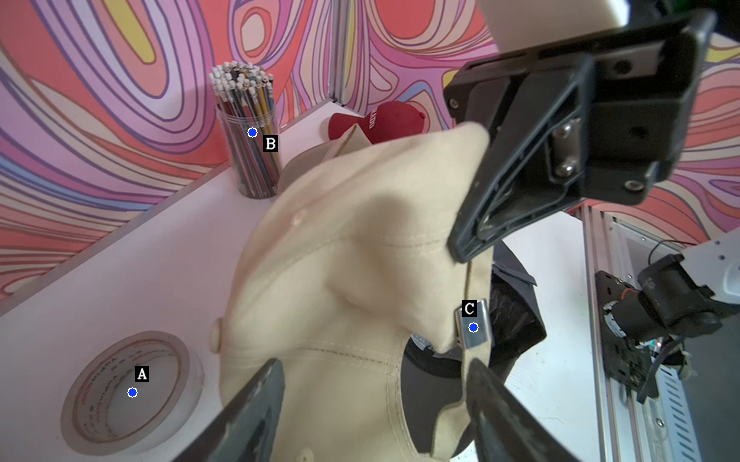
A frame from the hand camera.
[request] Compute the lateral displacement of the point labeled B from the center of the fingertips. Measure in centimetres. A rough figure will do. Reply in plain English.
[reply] Measured sideways from the fingers, the position of the point labeled B is 18 cm left.
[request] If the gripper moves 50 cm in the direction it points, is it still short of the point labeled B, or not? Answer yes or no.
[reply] no
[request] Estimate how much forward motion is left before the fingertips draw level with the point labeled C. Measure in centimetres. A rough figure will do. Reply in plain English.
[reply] Along the tool axis, the point labeled C sits beyond the tool tip by 4 cm.
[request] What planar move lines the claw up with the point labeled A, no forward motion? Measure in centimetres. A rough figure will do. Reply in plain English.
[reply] Before approaching the point labeled A, the arm must first move 26 cm left and 19 cm down.
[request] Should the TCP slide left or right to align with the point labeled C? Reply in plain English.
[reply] The point labeled C lies to the gripper's right.
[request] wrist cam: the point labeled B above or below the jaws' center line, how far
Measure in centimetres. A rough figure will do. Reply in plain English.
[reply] Looking through the wrist camera, the vertical separation between the gripper's forward line and the point labeled B is 3 cm up.
